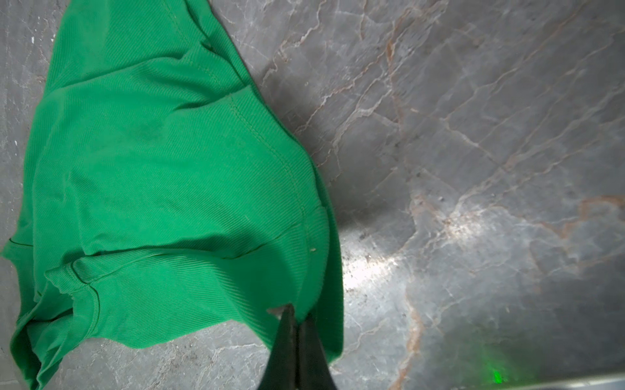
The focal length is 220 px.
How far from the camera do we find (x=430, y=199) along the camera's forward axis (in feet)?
0.410

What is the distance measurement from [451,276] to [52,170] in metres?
0.388

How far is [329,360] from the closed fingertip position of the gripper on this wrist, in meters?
0.038

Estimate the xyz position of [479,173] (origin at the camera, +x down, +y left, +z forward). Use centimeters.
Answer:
(-1.1, -9.4, 11.5)

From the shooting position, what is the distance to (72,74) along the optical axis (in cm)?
20.4

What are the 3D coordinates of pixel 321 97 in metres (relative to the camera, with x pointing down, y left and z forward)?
(-0.057, -0.013, 0.136)

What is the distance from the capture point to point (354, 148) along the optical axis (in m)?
0.135

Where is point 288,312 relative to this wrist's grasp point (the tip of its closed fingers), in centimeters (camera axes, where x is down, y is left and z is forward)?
(-0.5, 0.4, -0.5)

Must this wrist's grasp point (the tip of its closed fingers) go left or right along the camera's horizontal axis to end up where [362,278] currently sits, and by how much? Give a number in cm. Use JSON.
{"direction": "right", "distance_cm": 4.3}

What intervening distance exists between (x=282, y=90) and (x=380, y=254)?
0.119 metres

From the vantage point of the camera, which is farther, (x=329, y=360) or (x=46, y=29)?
(x=46, y=29)

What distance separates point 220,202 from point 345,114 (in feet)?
0.367

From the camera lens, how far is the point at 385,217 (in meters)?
0.136

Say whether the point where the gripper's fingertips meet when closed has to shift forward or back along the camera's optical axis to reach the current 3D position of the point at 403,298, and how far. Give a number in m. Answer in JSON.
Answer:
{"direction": "forward", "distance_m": 0.046}

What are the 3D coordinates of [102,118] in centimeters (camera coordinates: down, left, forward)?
(-6.6, 18.2, 20.0)

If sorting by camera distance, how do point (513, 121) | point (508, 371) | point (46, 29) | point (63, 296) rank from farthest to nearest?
point (63, 296)
point (46, 29)
point (508, 371)
point (513, 121)

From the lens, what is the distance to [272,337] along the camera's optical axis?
0.437ft

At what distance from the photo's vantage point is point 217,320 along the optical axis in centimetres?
19.8

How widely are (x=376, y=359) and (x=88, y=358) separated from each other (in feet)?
1.376

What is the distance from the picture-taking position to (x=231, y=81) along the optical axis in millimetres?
153

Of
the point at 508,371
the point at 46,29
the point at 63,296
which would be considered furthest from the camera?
the point at 63,296

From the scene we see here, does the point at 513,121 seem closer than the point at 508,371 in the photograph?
Yes

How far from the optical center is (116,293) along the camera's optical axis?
250mm

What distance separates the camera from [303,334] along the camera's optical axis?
3.01 inches

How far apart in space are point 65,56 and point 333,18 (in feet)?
0.825

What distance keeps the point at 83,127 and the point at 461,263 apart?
330 mm

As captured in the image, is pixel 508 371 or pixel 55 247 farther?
pixel 55 247
